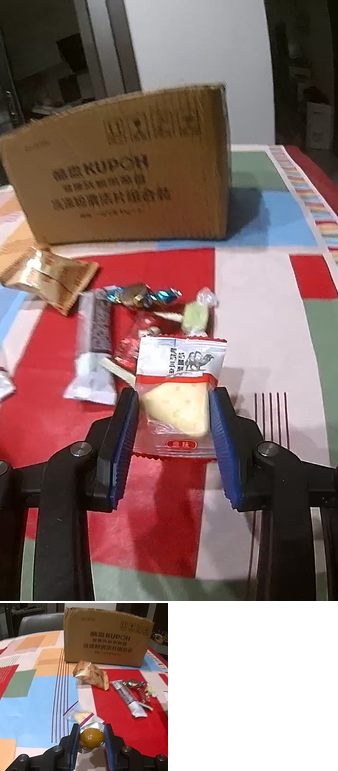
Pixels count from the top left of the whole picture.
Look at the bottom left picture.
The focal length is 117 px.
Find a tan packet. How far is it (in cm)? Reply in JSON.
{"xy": [91, 674], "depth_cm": 24.1}
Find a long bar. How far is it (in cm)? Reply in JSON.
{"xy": [128, 699], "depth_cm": 22.5}
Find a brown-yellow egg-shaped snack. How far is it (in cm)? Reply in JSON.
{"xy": [91, 737], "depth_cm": 11.7}
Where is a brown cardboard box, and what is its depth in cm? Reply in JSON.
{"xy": [106, 637], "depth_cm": 26.4}
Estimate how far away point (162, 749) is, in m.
0.168
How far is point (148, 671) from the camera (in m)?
0.336
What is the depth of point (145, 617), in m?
2.024
